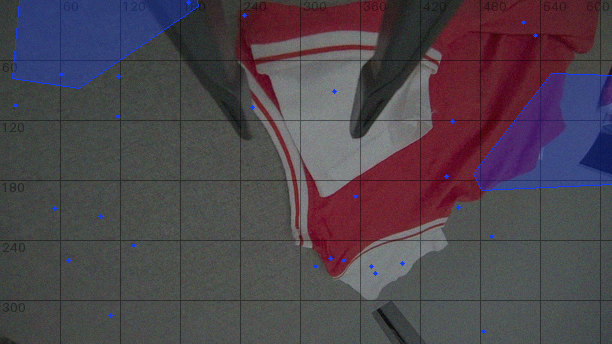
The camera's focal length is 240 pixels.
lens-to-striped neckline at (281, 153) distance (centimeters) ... 18
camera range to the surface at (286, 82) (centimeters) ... 15
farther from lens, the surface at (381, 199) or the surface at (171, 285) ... surface at (381, 199)
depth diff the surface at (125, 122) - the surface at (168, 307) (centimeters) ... -6
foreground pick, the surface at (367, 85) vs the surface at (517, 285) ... surface at (367, 85)
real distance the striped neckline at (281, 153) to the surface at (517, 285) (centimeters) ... 79
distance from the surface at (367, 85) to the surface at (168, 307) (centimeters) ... 24
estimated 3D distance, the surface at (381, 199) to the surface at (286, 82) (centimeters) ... 15
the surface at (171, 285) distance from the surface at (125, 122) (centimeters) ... 14
